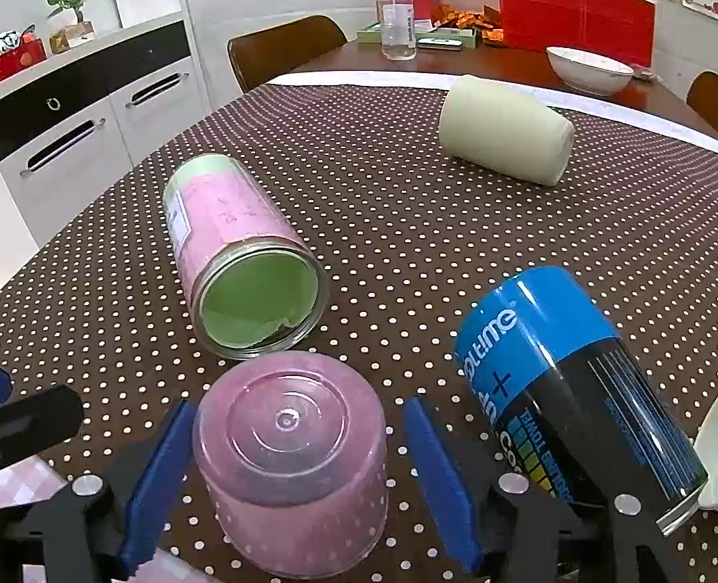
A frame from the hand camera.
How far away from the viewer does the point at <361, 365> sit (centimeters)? That's 21.2 centimeters.
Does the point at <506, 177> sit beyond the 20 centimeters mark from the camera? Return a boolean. True
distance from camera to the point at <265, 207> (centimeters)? The point at <265, 207> sits about 21.2 centimeters away.
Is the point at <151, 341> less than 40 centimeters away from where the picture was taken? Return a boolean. True
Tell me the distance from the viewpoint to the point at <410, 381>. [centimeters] Approximately 20.3 centimeters.
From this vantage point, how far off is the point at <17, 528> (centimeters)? I'd say 5.1 centimeters.
